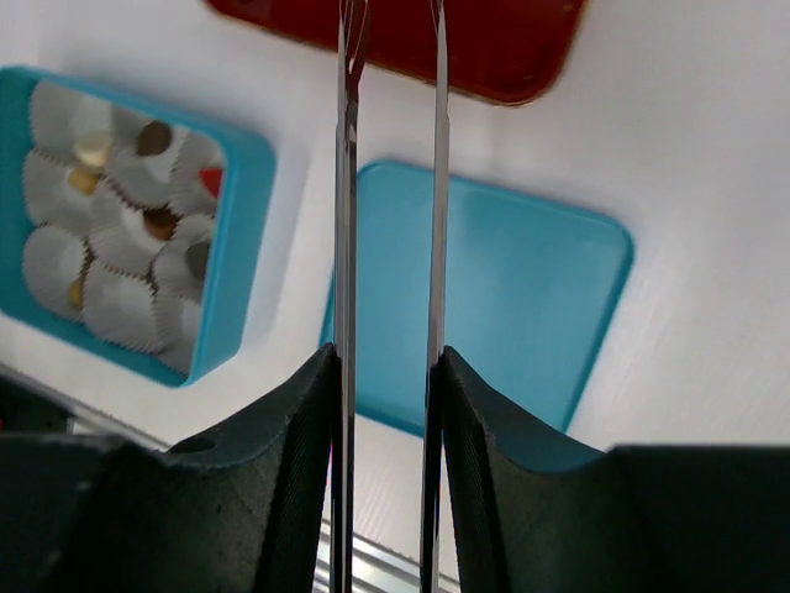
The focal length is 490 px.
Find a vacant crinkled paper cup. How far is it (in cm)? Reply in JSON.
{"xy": [56, 253], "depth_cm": 38.8}
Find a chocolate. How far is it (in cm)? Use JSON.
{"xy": [154, 138], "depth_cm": 34.3}
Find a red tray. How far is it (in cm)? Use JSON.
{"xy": [509, 46], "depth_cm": 28.3}
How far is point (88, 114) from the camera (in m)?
0.361
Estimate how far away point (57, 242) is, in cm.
37.9
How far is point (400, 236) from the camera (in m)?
0.330
